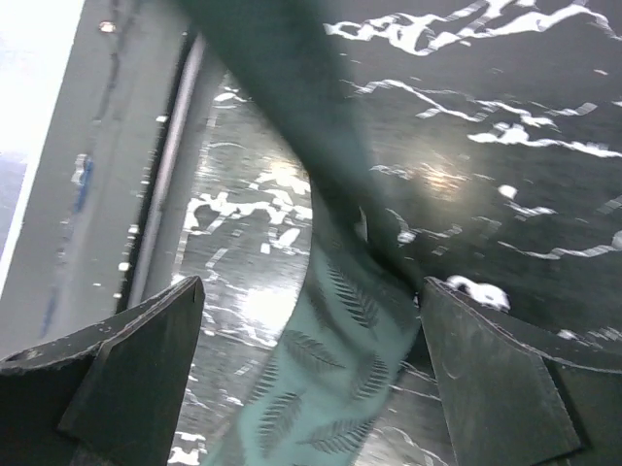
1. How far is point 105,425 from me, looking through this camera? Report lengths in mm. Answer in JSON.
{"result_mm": 79}
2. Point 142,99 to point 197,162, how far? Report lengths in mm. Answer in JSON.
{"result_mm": 79}
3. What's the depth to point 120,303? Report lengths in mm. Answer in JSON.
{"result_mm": 270}
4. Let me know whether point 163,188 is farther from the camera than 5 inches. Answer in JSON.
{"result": true}
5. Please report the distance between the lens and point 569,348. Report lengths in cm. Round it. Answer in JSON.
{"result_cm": 8}
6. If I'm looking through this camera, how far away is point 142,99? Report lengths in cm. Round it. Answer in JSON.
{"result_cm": 29}
